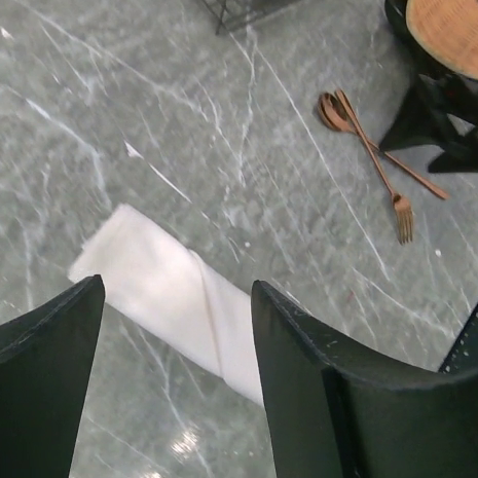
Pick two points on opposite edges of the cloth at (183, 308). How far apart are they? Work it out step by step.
Actual span ~ 8.3 cm
Edges: (163, 339), (211, 268)
Apparent span = sqrt((211 - 163)**2 + (339 - 268)**2) = 86 px
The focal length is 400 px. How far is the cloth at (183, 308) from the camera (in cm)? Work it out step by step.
Distance = focal length * actual span / apparent span = 400 * 8.3 / 86 = 38.6 cm
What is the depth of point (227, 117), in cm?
47.5
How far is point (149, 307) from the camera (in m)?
0.39
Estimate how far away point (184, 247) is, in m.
0.41
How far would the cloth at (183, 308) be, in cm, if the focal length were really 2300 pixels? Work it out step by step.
Distance = focal length * actual span / apparent span = 2300 * 8.3 / 86 = 222.0 cm
